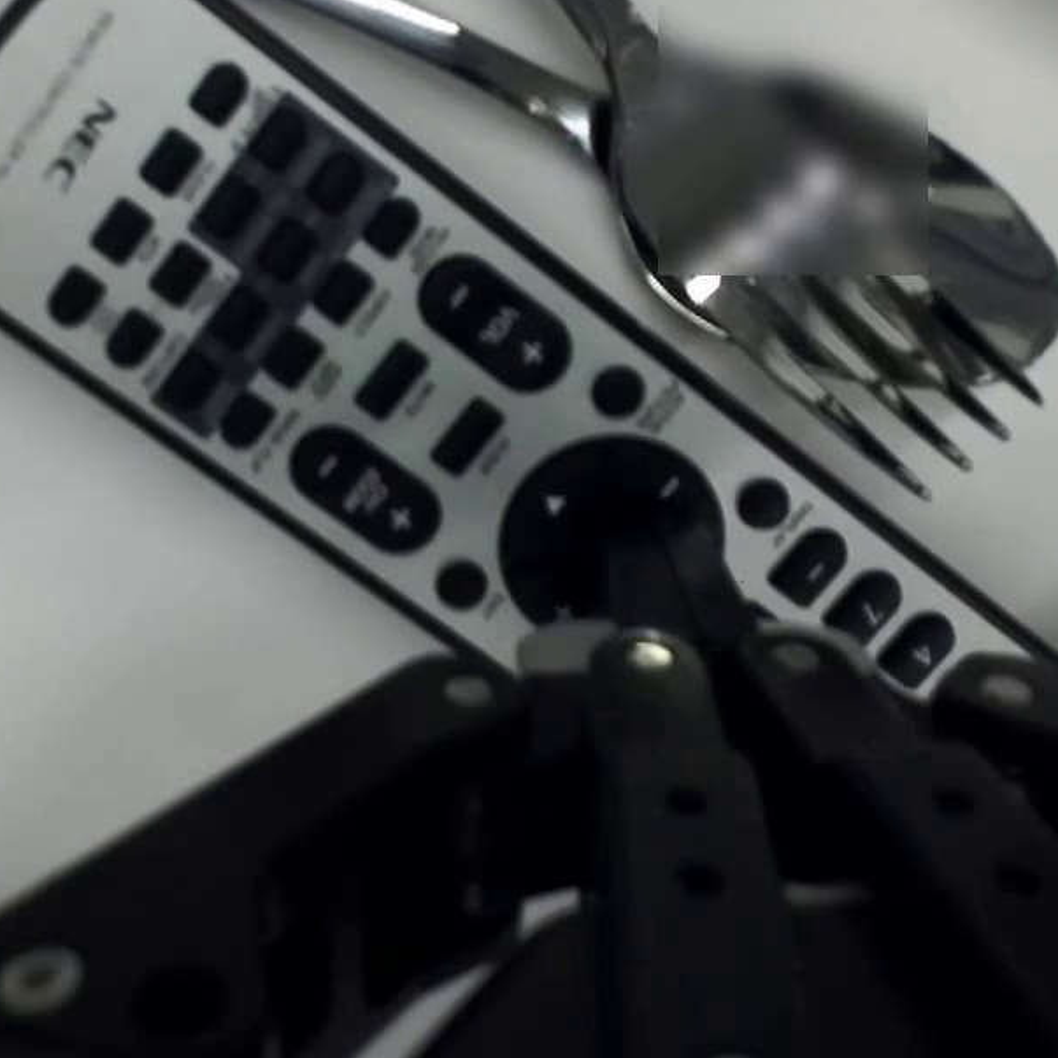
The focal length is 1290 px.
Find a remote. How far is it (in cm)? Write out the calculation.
Position in the image: (167, 206)
Opposite edges: (352, 574), (576, 275)
Span in pixels = sqrt((576 - 352)^2 + (574 - 275)^2) = 374 px
Real span ≈ 5.0 cm
Depth = focal length * real span / span in pixels = 1290 * 5.0 / 374 = 17.2 cm
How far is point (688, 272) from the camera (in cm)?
17.3
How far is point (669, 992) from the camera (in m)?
0.07
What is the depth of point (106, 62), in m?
0.16
